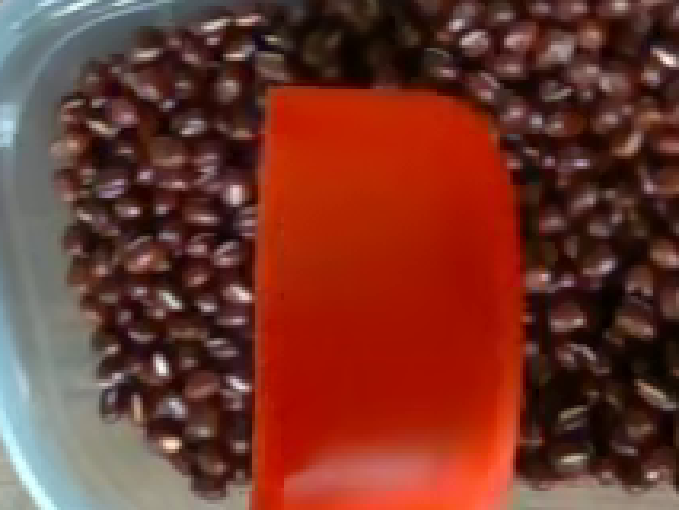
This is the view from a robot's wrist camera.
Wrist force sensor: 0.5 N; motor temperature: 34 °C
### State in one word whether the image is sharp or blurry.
Blurry

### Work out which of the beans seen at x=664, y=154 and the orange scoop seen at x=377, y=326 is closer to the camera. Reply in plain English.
I'd say the orange scoop.

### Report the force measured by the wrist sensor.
The wrist sensor measures a force of 0.5 N.

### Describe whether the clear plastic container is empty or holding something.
Holding dark red beans

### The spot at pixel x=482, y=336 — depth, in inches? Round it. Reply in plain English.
That's 4 inches.

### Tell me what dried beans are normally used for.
They are normally cooked and eaten as food.

